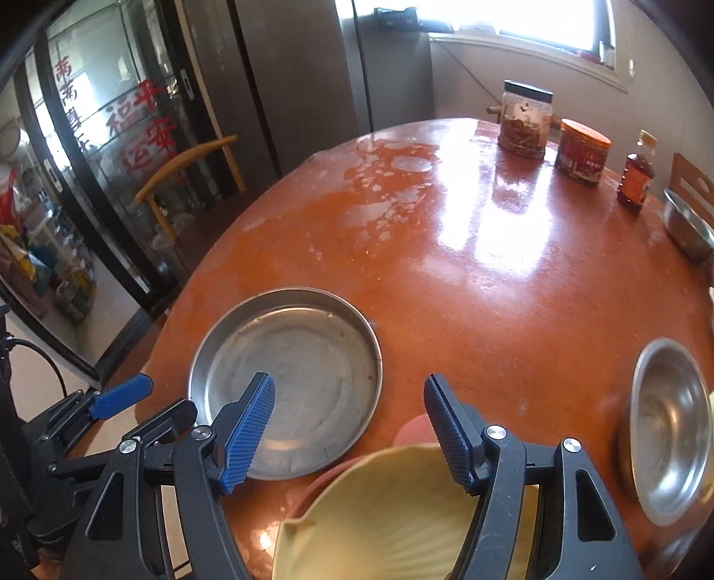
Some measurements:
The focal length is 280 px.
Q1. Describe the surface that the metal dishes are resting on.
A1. A glossy reddish-brown tabletop

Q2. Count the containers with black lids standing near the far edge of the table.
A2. One

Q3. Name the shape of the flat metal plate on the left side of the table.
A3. Round

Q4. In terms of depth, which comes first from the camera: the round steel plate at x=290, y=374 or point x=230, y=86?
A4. The round steel plate at x=290, y=374

